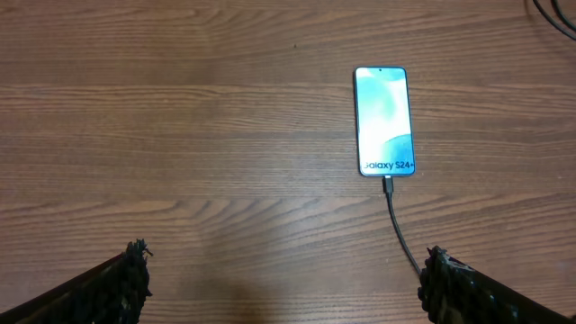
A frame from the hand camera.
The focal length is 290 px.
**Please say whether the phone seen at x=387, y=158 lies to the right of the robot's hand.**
Yes

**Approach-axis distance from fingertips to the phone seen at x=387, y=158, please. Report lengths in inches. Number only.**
11

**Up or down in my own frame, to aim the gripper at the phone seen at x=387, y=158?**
down

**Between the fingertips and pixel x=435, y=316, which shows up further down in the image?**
Pixel x=435, y=316

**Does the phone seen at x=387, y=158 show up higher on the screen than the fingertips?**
Yes

